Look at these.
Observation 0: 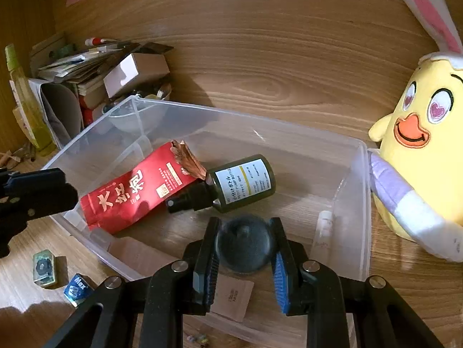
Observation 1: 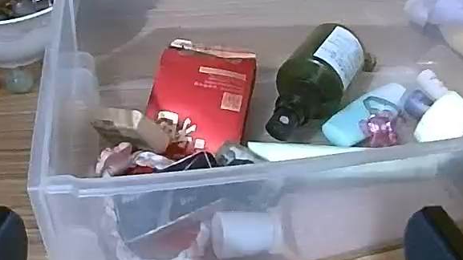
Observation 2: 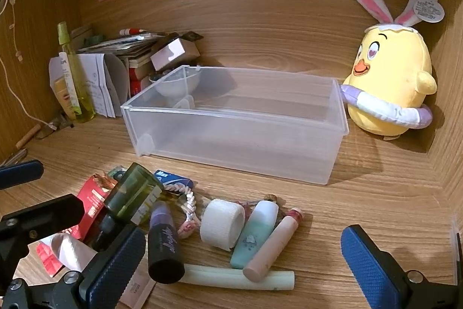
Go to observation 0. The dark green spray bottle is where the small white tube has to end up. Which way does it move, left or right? Left.
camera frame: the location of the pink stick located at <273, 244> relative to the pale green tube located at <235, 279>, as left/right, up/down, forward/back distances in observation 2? 30 mm to the right, 22 mm up, 19 mm forward.
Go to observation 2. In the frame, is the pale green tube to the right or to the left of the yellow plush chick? Left.
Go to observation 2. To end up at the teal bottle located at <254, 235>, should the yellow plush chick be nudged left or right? Left.
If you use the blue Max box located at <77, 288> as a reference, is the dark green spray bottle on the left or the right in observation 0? Right.
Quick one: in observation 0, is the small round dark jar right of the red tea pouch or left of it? Right.
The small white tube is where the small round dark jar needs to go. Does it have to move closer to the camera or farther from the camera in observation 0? Farther.
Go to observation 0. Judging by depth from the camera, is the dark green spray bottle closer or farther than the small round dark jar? Farther.
